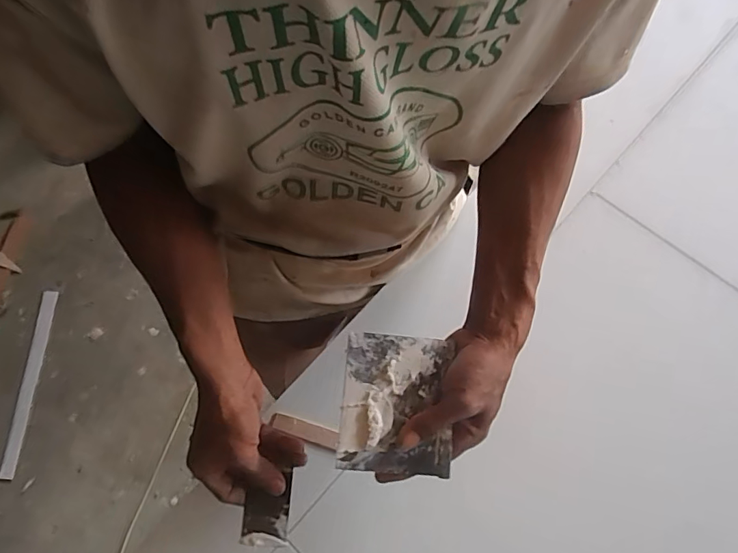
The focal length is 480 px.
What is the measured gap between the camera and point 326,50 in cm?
24.8

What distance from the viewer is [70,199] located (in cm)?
148.6

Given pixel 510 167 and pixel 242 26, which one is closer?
pixel 242 26

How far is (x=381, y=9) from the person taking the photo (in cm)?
24.5

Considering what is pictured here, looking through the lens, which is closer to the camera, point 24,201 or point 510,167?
point 510,167

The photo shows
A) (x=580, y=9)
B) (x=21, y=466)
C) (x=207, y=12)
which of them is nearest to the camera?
(x=207, y=12)

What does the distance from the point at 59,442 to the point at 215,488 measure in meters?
1.205

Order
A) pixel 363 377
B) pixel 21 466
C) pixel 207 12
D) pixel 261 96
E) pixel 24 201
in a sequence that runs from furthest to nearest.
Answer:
pixel 24 201, pixel 21 466, pixel 363 377, pixel 261 96, pixel 207 12

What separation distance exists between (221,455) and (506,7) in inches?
15.93

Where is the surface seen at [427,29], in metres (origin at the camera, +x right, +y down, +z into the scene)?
(0.032, -0.136, 0.264)

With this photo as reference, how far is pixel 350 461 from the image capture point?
16.28 inches

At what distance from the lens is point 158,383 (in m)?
1.346

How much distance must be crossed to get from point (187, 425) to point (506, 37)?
130.1cm

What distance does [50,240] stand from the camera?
4.885ft

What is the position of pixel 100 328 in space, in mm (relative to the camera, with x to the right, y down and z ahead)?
(-816, 159, 1425)

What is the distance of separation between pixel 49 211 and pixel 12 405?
0.608 metres

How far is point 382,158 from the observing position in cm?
32.9

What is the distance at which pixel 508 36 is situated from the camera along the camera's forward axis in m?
0.296

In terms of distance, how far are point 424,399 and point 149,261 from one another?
0.273 meters

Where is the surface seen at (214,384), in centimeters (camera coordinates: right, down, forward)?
(-13.8, 9.7, 42.2)

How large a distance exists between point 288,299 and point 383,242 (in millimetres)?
172

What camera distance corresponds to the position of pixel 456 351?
444mm

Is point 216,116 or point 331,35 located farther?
point 216,116
